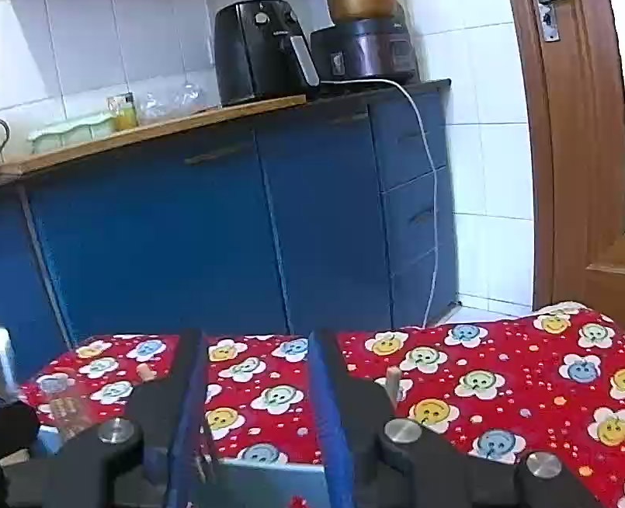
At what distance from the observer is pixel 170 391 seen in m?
0.093

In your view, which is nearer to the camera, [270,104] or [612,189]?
[270,104]

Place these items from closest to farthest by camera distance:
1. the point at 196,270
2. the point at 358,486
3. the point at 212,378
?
the point at 358,486 < the point at 212,378 < the point at 196,270

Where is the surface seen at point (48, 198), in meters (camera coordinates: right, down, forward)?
(-0.408, -0.082, 0.655)

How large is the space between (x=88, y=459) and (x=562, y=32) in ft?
4.662

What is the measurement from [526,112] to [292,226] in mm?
809

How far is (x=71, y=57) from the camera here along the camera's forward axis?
1079 millimetres

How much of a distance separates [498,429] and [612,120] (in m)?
1.172

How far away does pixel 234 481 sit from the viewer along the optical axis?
0.571ft

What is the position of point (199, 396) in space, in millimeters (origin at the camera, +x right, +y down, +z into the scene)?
(-25, 33, 103)

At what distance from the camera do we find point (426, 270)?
1492 mm

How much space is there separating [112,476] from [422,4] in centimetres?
158.6

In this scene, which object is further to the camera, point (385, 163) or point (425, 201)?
point (425, 201)

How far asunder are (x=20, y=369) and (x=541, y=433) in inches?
28.84

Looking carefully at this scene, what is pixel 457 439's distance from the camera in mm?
300

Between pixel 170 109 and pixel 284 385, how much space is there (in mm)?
865

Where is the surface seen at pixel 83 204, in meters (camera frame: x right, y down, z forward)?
(-0.365, -0.076, 0.698)

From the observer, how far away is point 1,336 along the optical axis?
7.65 inches

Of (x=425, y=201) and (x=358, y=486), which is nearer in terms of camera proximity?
(x=358, y=486)

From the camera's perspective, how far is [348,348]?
43.9 centimetres

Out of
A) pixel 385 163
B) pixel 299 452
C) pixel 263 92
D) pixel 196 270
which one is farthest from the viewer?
pixel 385 163

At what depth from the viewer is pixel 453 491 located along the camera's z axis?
0.068 m

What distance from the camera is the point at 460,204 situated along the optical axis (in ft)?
5.089
